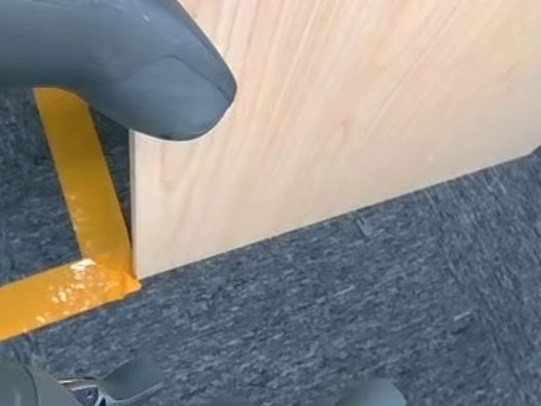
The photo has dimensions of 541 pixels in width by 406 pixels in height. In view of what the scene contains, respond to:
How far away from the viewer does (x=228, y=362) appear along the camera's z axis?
1.770ft

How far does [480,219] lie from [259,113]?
0.362m

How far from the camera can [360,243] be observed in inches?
23.82

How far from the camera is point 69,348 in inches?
20.30

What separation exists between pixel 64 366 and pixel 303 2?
36.9cm

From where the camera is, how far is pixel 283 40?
0.296m

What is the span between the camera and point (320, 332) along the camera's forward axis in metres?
0.567

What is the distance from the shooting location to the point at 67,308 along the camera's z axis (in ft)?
1.723

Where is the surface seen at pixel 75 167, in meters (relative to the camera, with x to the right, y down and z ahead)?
(-0.177, -0.032, 0.573)

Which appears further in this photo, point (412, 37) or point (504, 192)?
point (504, 192)

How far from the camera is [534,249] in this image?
2.098 ft

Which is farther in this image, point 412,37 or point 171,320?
point 171,320

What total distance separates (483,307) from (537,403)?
9.7 centimetres

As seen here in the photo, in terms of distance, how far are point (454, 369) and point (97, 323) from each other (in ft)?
1.045

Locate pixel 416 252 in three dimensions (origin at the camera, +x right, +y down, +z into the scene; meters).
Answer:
(0.138, 0.047, 0.614)

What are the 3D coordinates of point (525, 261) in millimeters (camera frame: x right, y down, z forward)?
(247, 57, 634)

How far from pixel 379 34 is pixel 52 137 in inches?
14.06

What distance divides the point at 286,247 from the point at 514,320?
0.227 m

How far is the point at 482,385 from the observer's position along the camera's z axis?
57.7 cm

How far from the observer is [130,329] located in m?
0.532
